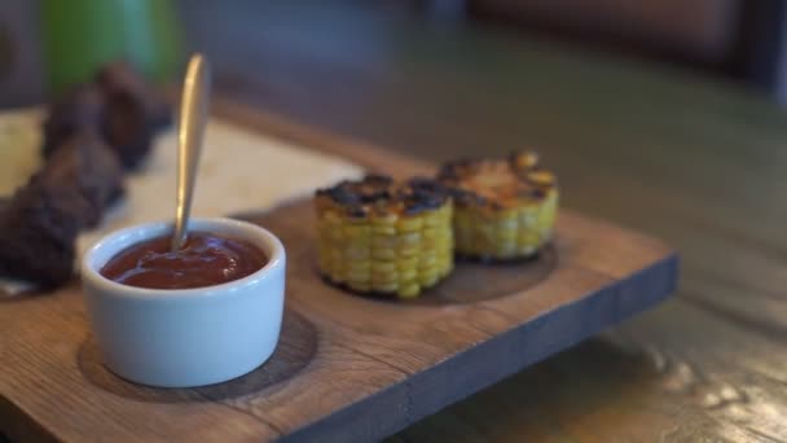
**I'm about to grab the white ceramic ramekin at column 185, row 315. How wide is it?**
About 64 mm, judging by the image.

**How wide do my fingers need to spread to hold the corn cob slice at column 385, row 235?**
Looks like 52 mm.

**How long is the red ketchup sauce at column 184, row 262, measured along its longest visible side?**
Looks like 56 mm.

